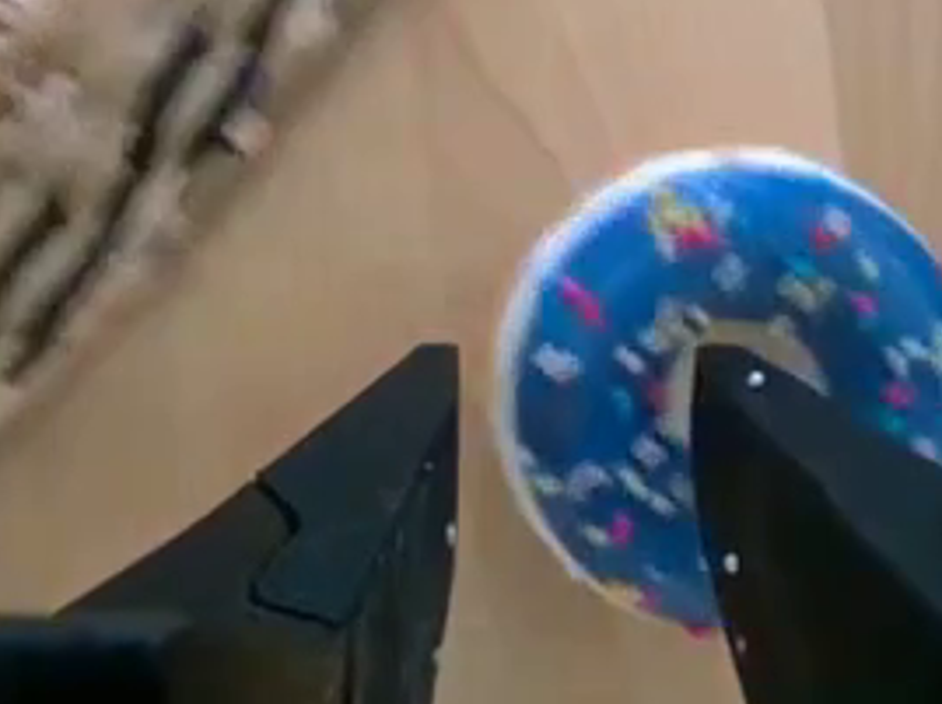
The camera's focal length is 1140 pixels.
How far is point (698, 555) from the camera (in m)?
0.107
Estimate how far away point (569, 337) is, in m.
0.106
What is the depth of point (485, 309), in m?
0.126
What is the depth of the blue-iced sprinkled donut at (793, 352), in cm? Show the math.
Actual span ≈ 4.6 cm
Edge pixels: (513, 489), (931, 253)
Span in pixels = sqrt((931 - 513)^2 + (489 - 253)^2) = 480 px
Distance from the camera = focal length * actual span / span in pixels = 1140 * 4.6 / 480 = 10.9 cm
